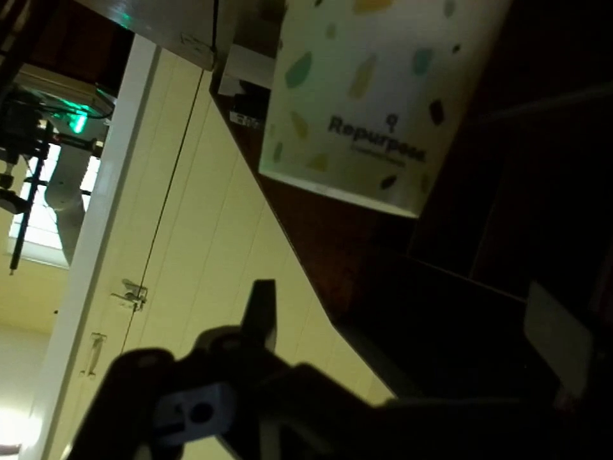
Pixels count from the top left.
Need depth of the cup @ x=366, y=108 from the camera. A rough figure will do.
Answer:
I'd say 14 cm.
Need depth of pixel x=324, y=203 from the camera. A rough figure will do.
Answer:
I'd say 57 cm.
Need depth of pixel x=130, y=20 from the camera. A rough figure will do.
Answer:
I'd say 46 cm.
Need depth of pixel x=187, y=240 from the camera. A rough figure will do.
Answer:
I'd say 100 cm.
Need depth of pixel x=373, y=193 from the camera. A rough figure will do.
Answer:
I'd say 15 cm.
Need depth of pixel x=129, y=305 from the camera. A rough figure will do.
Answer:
I'd say 99 cm.
